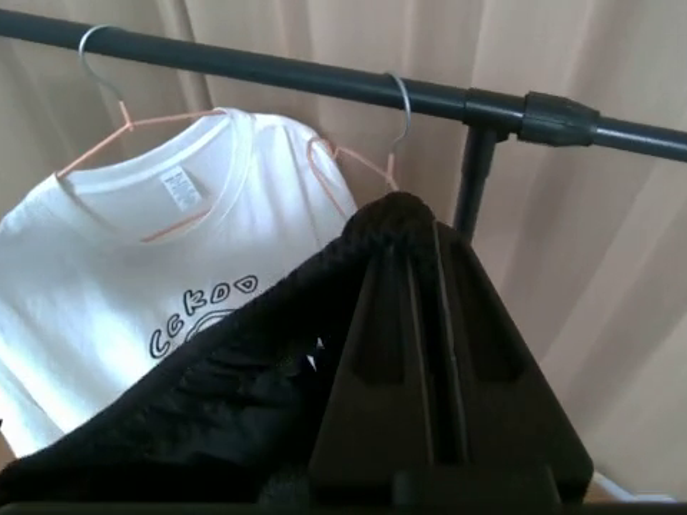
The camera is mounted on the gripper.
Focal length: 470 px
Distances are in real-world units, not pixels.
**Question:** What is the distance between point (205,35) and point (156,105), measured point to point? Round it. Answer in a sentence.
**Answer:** Point (156,105) lies at a distance from point (205,35) of about 7 in.

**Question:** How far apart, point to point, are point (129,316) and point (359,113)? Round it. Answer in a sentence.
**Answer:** Measured in 3D, the distance from point (129,316) to point (359,113) is 15 in.

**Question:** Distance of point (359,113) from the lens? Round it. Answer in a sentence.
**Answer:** Point (359,113) appears at a camera distance of 25 in.

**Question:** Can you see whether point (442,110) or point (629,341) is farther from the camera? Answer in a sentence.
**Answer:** Comparing how far point (442,110) and point (629,341) are from the camera, the farther is point (629,341).

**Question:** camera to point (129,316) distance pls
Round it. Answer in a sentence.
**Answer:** The camera depth at point (129,316) is 22 in.

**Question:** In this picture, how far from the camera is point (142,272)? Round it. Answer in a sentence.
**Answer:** Point (142,272) is at a depth of 21 in.

